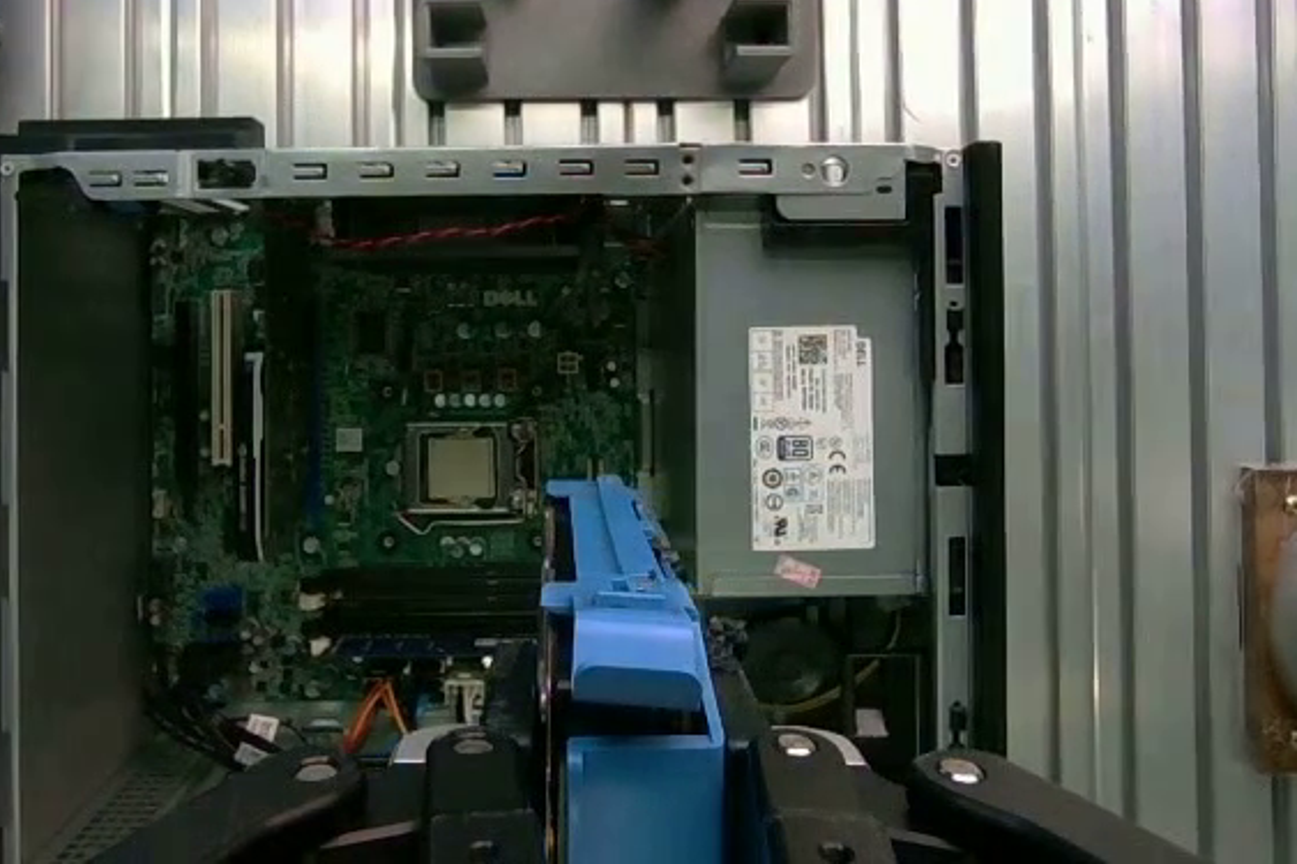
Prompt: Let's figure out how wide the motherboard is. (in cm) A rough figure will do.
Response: About 24 cm

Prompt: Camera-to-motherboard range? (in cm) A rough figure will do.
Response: About 46 cm

